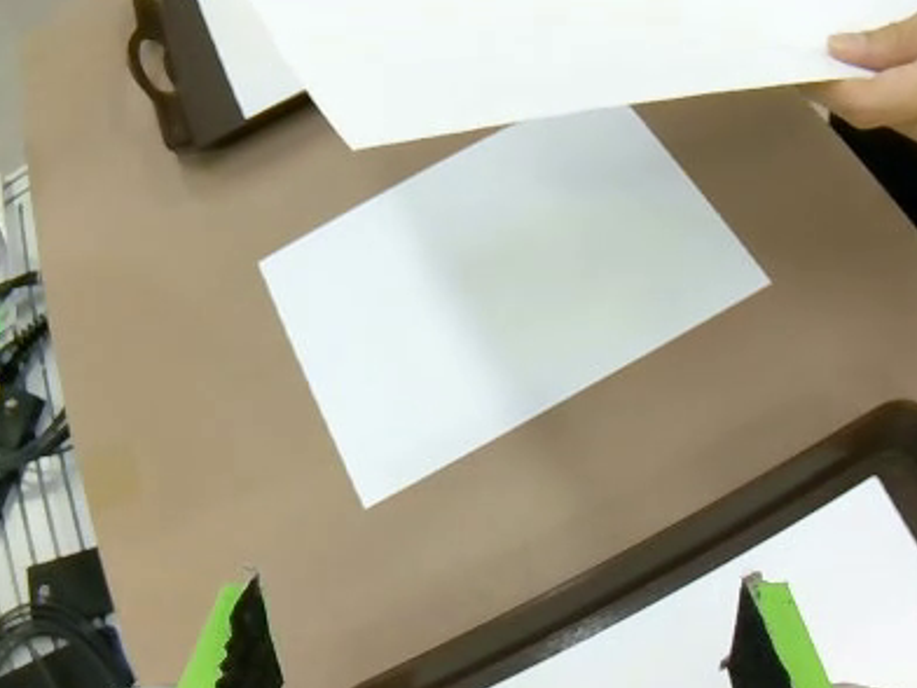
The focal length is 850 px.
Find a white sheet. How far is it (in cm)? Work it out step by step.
Location: (525, 267)
Opposite edges: (312, 385), (689, 178)
Span in pixels = √((689 − 312)² + (385 − 178)²) = 430 px
True span ≈ 25.8 cm
Depth = focal length × true span ÷ span in pixels = 850 × 25.8 ÷ 430 = 51.0 cm
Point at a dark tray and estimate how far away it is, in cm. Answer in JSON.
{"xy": [197, 108], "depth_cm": 60.8}
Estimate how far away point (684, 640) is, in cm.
39.4
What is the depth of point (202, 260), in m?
0.558
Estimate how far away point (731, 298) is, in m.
0.460
